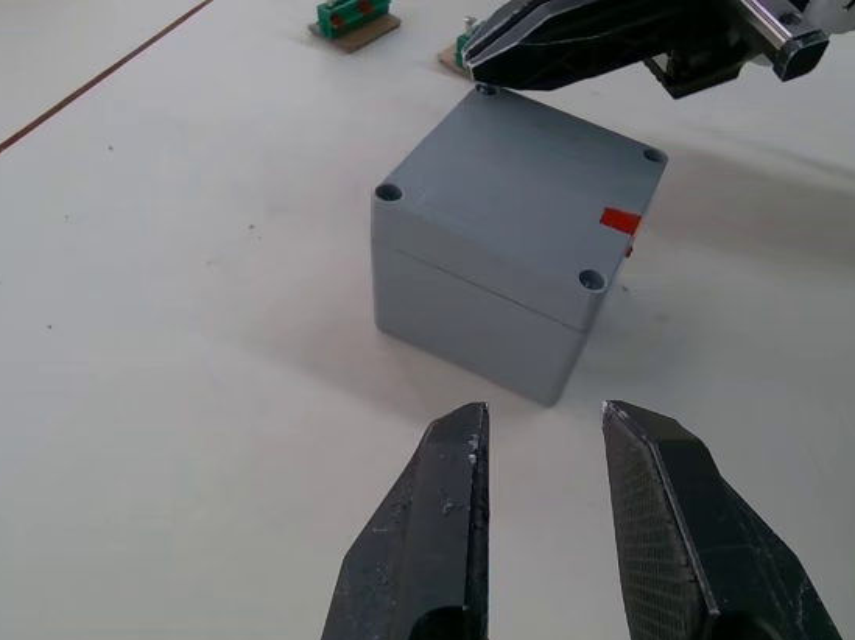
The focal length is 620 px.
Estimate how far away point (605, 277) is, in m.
0.173
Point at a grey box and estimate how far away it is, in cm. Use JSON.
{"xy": [499, 257], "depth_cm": 17.3}
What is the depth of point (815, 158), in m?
0.336
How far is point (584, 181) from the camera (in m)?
0.196
